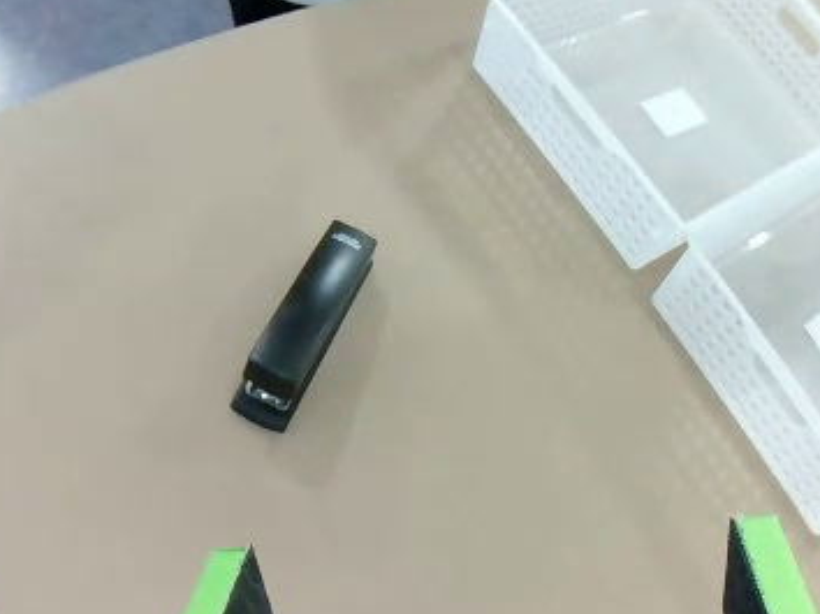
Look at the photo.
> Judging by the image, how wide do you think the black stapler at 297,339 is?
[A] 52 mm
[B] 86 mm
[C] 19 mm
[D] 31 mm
D
